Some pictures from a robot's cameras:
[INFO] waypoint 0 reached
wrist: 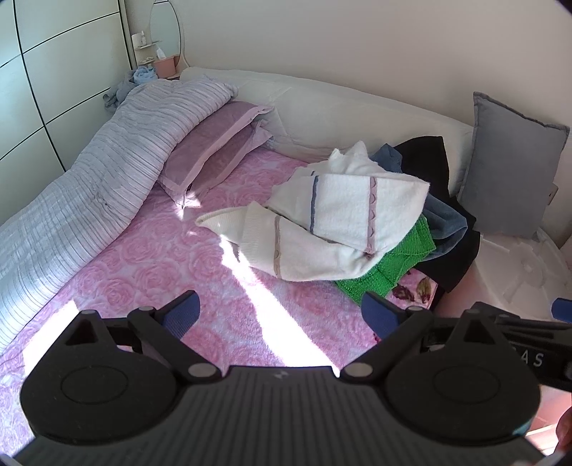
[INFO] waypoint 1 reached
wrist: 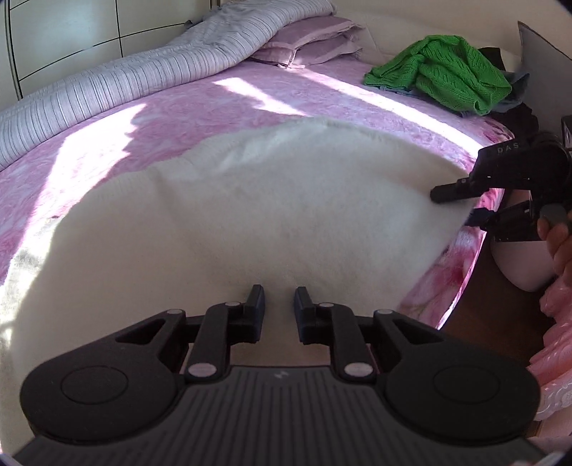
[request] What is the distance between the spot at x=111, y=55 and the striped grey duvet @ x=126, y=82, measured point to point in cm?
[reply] 114.6cm
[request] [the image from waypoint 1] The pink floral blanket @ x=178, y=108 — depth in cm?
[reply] 50.0cm
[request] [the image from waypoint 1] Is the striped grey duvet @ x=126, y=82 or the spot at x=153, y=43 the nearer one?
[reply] The striped grey duvet @ x=126, y=82
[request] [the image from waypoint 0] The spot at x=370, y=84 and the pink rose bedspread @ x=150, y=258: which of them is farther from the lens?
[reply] The spot at x=370, y=84
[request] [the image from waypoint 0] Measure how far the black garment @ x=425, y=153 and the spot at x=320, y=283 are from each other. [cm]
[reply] 47.3cm
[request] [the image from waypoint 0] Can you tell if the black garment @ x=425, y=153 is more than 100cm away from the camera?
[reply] No
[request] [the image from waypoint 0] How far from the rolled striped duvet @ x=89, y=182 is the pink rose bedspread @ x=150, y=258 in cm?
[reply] 41.1cm
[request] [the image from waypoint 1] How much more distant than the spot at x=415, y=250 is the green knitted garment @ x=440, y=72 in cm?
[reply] 33.4cm
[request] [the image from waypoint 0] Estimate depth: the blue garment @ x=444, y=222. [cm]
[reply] 53.5cm
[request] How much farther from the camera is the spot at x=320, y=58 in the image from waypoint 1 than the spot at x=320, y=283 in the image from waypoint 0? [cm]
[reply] 17.6cm
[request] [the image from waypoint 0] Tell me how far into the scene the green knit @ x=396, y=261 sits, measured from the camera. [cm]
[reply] 57.4cm
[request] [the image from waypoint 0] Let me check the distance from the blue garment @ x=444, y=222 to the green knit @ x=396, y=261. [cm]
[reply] 14.4cm
